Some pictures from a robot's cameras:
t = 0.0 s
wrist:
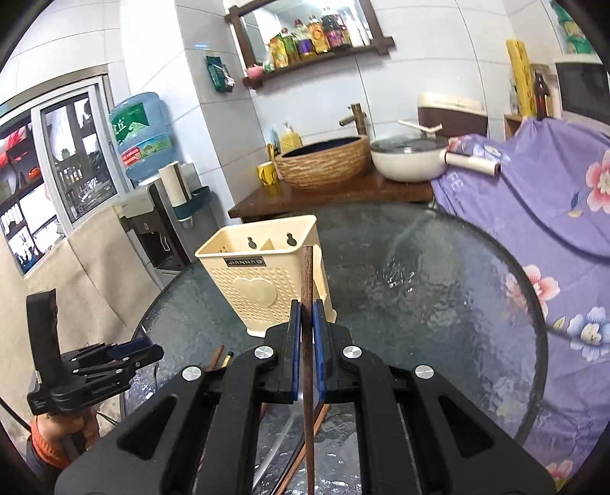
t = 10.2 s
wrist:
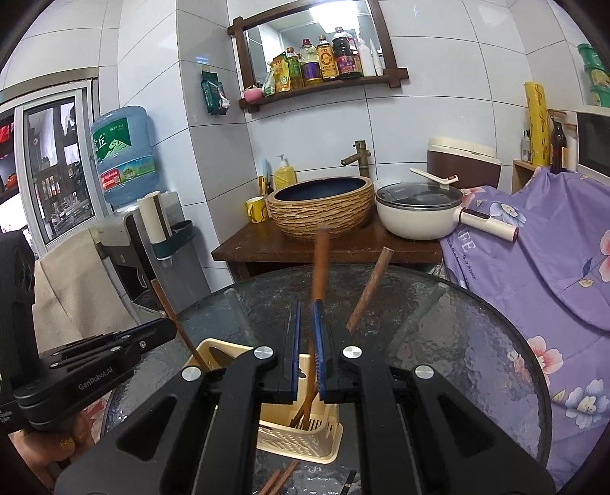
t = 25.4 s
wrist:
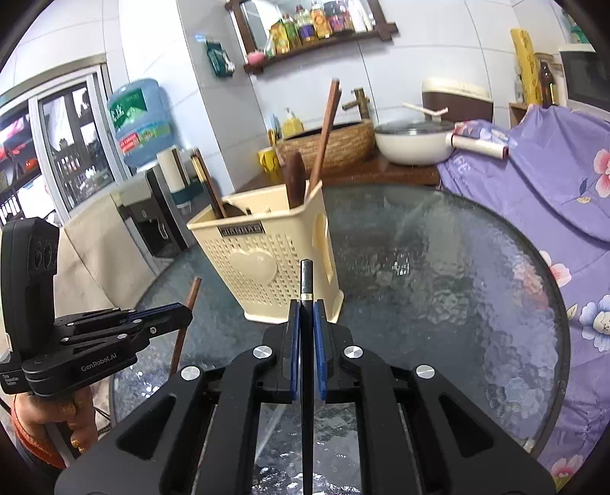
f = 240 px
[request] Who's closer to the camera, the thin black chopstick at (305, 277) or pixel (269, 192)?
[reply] thin black chopstick at (305, 277)
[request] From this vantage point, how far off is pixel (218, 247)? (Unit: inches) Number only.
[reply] 9
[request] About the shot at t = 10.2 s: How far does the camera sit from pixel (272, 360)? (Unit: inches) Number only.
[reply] 3
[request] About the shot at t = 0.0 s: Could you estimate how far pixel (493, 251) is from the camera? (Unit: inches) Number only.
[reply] 13
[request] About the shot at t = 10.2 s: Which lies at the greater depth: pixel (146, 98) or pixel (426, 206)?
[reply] pixel (146, 98)
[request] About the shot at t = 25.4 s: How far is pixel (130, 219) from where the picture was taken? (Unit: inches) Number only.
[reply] 36
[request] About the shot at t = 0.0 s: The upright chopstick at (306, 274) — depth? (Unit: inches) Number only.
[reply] 5
